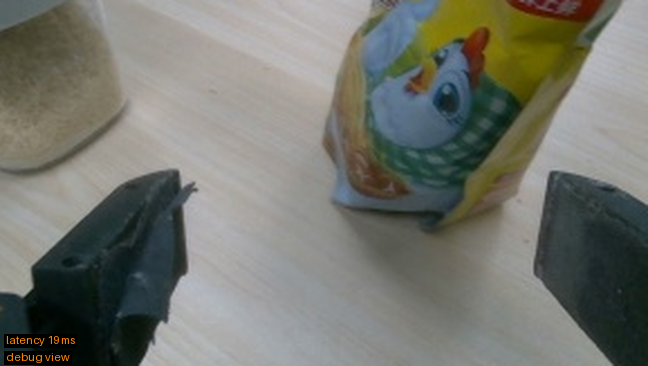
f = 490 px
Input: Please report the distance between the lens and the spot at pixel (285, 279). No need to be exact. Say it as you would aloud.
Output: nineteen centimetres
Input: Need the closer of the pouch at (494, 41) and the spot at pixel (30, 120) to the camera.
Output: the pouch at (494, 41)
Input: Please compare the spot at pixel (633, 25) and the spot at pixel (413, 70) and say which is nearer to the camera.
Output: the spot at pixel (413, 70)
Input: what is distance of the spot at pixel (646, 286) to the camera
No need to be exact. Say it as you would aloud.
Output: seven centimetres
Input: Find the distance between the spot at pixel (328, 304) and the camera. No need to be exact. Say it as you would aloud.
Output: eighteen centimetres
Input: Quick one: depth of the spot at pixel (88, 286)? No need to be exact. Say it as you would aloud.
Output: six centimetres
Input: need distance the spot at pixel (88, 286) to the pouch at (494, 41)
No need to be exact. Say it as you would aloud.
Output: nine centimetres
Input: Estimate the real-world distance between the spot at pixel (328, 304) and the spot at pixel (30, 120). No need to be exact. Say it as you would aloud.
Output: fourteen centimetres
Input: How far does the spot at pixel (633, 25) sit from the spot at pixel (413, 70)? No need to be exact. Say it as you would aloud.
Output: twenty-seven centimetres
